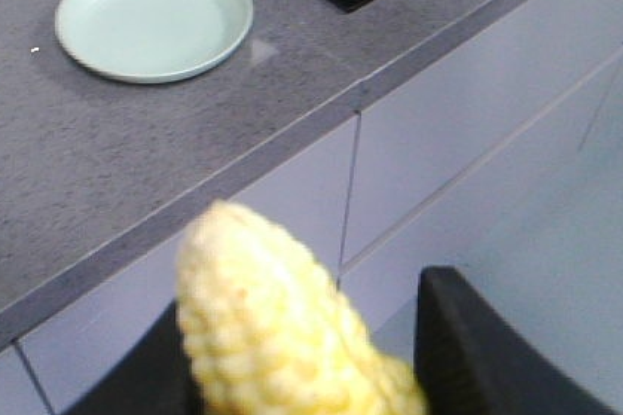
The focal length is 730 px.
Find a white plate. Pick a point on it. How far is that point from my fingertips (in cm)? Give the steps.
Where the fingertips would meet: pixel (322, 317), depth ≈ 12.0 cm
White plate: pixel (153, 18), depth ≈ 78.5 cm
Ahead = object depth − fingertip depth = 78.5 − 12.0 = 66.5 cm
Right of the fingertips ≈ -17.9 cm
Down from the fingertips ≈ -15.3 cm
Total distance = √(ahead² + right² + down²) = √(66.5² + (-17.9)² + (-15.3)²) = 70.5 cm
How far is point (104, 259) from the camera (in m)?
0.607
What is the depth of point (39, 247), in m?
0.591
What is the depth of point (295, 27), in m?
0.794
